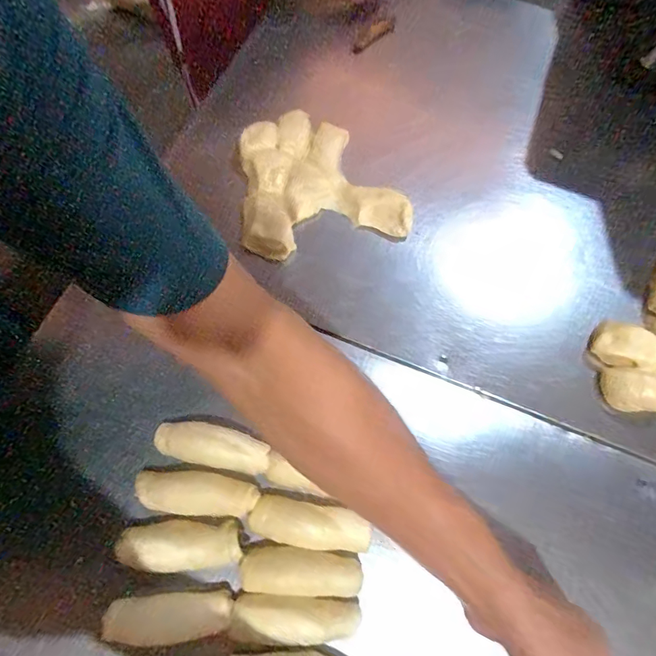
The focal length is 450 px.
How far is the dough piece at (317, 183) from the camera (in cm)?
54.2
